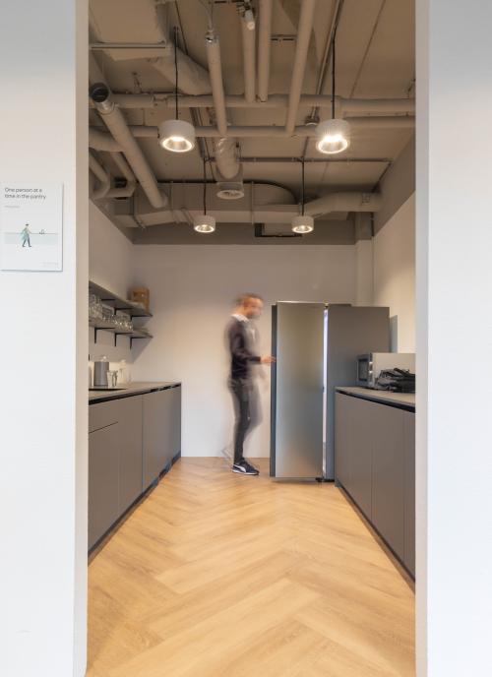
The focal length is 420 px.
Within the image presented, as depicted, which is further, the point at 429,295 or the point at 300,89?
the point at 300,89

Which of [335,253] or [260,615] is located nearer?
[260,615]

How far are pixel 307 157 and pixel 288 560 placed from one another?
3.49 m

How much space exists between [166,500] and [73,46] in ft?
9.34

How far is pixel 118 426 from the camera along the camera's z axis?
2529 mm

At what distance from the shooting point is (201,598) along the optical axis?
5.97 ft

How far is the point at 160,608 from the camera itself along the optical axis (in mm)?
1741

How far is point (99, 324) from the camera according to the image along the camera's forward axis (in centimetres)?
360

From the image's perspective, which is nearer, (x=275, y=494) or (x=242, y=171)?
(x=275, y=494)

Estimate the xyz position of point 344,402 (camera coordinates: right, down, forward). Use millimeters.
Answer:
(787, 513, 3340)

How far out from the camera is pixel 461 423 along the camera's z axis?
1271 mm

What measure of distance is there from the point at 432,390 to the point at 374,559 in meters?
1.39

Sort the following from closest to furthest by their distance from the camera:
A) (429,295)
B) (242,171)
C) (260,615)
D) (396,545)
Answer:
(429,295) → (260,615) → (396,545) → (242,171)

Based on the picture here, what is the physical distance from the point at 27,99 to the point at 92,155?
2.30m

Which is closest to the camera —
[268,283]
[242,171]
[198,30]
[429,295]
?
[429,295]

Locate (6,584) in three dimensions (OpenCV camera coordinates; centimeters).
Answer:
(-73, 75, 129)

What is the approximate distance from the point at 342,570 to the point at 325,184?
12.7 ft

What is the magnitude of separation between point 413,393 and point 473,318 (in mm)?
1457

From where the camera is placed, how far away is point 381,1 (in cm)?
230

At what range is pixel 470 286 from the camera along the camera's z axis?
50.5 inches

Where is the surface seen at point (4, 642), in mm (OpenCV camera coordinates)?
(-736, 924, 1277)

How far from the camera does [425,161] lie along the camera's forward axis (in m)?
1.31

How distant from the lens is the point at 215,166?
416 cm
